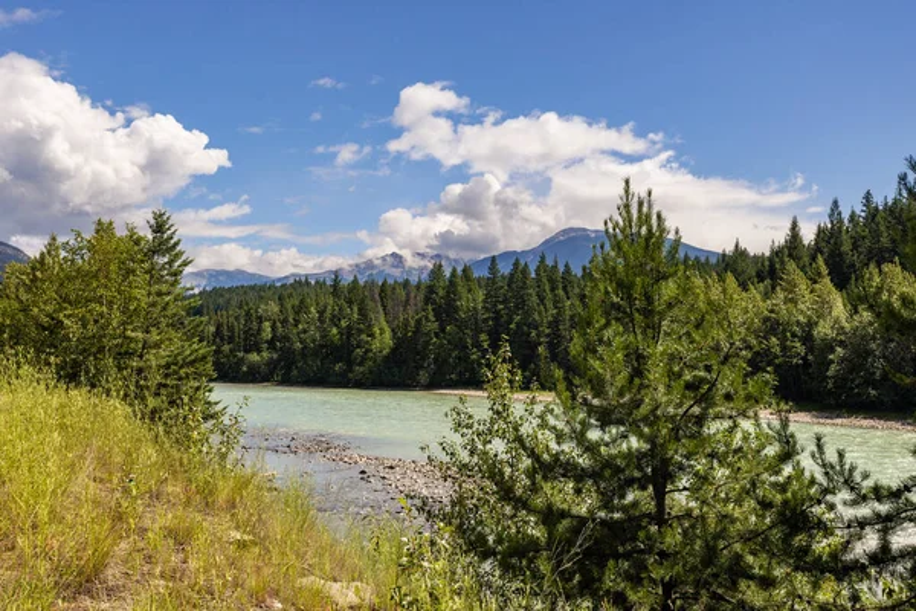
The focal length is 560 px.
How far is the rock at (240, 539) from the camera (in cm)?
489.3
